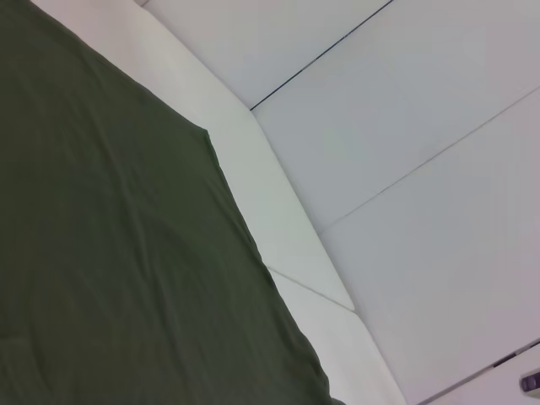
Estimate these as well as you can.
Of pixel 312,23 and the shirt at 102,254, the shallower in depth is the shirt at 102,254.
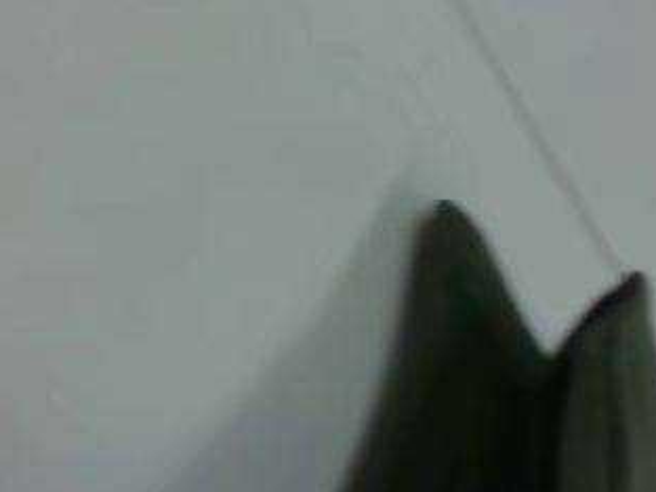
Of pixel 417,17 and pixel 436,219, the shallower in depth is pixel 436,219.
